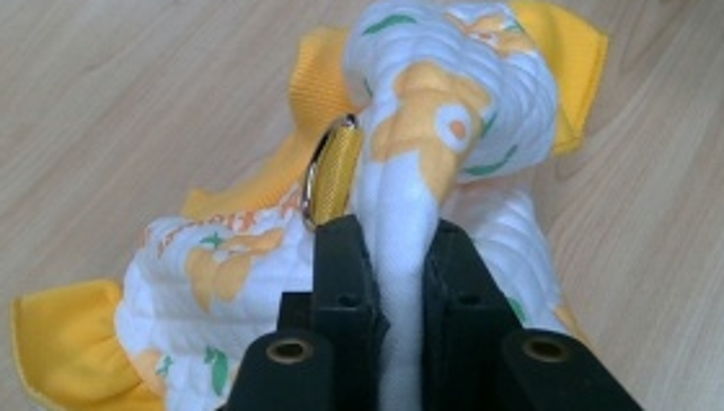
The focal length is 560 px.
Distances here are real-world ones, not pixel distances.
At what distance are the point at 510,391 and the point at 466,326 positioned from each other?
0.012 metres

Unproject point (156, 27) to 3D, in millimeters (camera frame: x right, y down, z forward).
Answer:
(-105, -91, 285)

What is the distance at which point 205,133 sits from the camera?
0.266 metres

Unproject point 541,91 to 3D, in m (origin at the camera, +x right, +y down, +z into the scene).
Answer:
(0.046, -0.029, 0.148)

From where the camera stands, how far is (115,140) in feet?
0.863

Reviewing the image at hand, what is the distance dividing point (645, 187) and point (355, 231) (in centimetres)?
21.1

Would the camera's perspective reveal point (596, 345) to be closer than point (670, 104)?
Yes

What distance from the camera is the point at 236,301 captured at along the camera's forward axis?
0.136m

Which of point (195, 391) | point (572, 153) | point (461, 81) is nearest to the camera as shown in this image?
point (461, 81)

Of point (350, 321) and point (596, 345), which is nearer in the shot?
point (350, 321)

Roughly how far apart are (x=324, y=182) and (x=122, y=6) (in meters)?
0.223

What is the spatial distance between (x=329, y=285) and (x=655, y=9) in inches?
11.24

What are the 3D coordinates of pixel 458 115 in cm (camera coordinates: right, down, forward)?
(1.7, -1.6, 10.4)

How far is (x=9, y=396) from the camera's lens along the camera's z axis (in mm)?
223

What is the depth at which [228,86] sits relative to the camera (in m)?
0.275

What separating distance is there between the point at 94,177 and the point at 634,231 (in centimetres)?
24.8

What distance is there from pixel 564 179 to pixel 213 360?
18.1 cm

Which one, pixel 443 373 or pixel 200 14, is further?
pixel 200 14

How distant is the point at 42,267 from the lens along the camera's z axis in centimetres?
24.2

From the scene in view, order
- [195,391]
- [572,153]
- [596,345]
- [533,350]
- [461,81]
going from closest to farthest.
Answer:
[533,350] < [461,81] < [195,391] < [596,345] < [572,153]

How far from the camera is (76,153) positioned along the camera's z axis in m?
0.260

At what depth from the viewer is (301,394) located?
0.205 ft

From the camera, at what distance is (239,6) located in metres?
0.290
